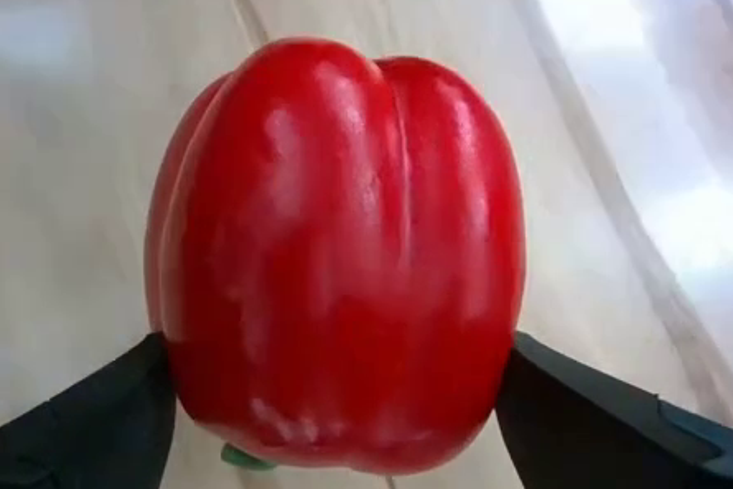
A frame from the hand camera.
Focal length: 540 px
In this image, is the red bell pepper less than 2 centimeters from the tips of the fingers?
No.

